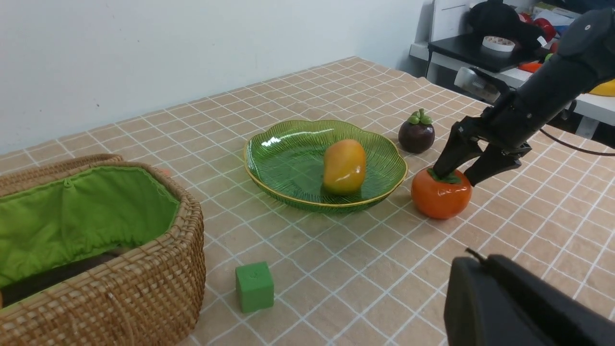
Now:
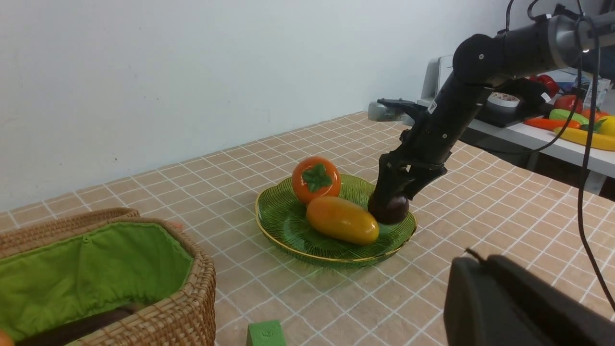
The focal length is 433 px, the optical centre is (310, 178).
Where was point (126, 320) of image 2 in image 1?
[111, 263]
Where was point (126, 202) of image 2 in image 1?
[111, 149]
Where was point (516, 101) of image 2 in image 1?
[511, 45]
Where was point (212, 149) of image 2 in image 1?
[198, 95]
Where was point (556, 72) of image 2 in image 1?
[553, 15]
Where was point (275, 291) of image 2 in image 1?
[265, 236]
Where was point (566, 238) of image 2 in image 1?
[556, 181]
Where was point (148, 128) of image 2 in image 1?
[129, 72]
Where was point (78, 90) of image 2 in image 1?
[52, 30]
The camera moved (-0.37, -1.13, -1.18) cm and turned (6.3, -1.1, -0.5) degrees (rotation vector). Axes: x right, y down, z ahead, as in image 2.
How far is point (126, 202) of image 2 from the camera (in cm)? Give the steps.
Match in image 1: (111, 149)
Lens distortion: small
Corrected for the turn = (111, 149) rotated by (-6.3, 1.1, 0.5) degrees = (121, 195)
Parallax in y = 195 - 202 = -7 px, too small to triangulate
Depth ≈ 73.1 cm
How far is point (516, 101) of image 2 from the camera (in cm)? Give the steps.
Match in image 1: (511, 45)
Lens distortion: small
Corrected for the turn = (511, 45) rotated by (-6.3, 1.1, 0.5) degrees = (517, 96)
Parallax in y = 96 - 101 = -5 px, too small to triangulate
Depth ≈ 140.0 cm
